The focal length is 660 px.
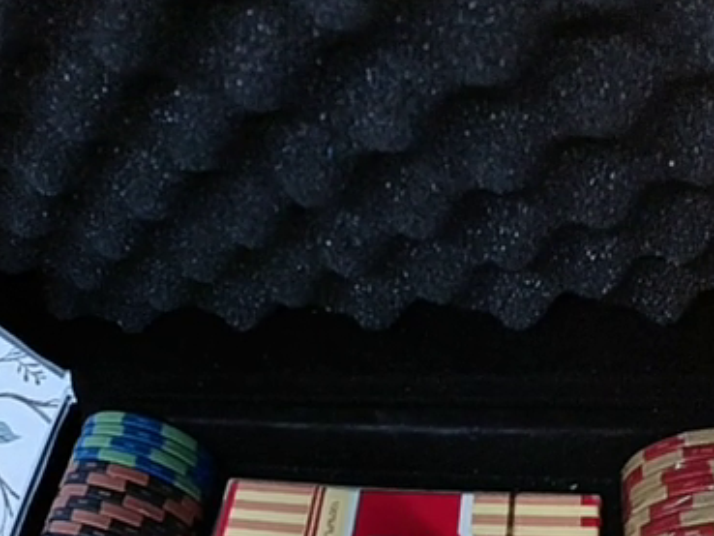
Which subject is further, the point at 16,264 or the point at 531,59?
the point at 16,264

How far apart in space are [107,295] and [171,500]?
56mm

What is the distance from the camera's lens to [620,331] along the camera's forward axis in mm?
139

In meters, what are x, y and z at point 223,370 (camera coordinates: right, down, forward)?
(-0.033, 0.025, 0.161)

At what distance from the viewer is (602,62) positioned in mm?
86

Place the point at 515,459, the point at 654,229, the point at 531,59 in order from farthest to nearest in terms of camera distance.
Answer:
1. the point at 515,459
2. the point at 654,229
3. the point at 531,59

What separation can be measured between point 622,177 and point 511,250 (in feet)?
0.089

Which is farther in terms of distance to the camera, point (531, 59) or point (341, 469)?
point (341, 469)

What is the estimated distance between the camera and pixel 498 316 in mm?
146

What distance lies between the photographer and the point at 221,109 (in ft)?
0.340

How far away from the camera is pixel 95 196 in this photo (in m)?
0.131

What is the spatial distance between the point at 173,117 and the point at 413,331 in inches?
2.99

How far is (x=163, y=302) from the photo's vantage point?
15.8cm

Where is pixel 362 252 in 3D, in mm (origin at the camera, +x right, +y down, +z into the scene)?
(1, -3, 132)

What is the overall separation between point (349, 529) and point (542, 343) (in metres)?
0.060

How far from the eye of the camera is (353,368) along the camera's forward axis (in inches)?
6.03

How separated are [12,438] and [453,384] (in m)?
0.167

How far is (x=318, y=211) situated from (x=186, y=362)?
6.1 centimetres

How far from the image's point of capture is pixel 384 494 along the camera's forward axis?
0.146 meters

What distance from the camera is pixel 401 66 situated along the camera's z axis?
0.301 feet

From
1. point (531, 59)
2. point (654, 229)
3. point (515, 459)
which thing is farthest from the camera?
point (515, 459)

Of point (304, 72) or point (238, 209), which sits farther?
point (238, 209)

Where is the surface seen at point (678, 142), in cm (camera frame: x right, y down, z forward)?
(5.1, -2.1, 9.6)
